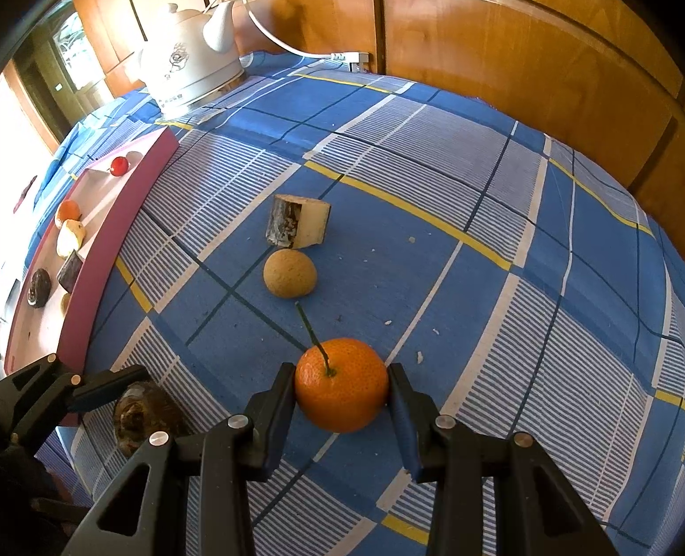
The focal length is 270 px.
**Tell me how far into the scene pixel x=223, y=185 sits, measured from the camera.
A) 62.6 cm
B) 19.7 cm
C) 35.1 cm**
B)

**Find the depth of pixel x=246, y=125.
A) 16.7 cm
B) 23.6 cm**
B)

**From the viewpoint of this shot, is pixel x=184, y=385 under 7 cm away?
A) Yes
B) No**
B)

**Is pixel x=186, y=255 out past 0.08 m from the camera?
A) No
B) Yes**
B)

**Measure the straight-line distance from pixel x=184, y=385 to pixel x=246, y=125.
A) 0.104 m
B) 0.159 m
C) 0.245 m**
C)

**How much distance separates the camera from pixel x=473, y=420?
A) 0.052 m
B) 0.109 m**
B)

